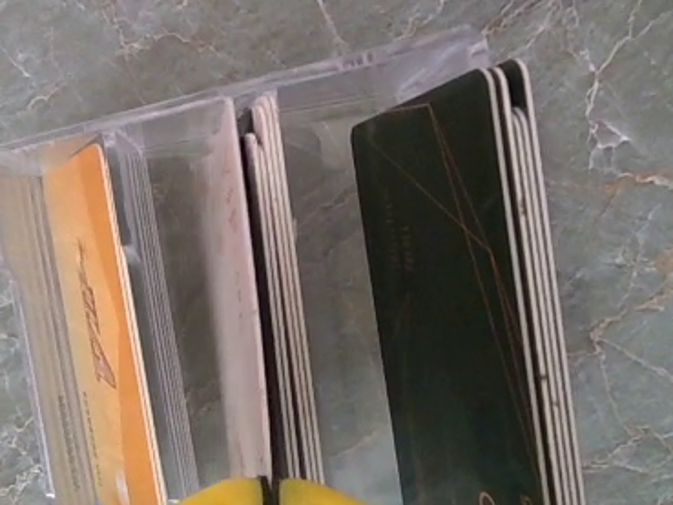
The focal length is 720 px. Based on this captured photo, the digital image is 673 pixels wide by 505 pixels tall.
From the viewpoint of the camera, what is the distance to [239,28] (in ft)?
0.57

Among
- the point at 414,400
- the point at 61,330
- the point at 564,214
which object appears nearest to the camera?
the point at 414,400

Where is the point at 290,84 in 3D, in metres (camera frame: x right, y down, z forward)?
(-0.011, -0.040, 0.171)

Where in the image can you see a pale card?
(239,309)

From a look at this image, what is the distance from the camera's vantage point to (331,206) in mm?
170

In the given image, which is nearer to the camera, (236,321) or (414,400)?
(414,400)

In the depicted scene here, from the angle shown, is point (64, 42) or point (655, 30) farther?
point (64, 42)

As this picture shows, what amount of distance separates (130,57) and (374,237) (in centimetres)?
8.1

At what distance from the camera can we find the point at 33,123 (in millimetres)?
186

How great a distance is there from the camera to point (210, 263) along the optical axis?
17.8 cm

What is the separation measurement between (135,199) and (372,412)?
3.11 inches

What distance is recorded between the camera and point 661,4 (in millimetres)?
155

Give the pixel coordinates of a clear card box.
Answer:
(234, 126)

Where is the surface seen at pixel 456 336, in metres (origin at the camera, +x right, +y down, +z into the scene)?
(0.019, 0.014, 0.118)

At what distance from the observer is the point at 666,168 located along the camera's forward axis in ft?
0.52

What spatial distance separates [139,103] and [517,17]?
0.09m

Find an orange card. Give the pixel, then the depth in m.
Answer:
(103, 336), 0.153 m

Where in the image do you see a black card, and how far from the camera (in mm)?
[453,309], 118 mm

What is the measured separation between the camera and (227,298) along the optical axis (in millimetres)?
177

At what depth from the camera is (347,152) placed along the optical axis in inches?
6.66

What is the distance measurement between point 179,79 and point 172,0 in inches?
0.77
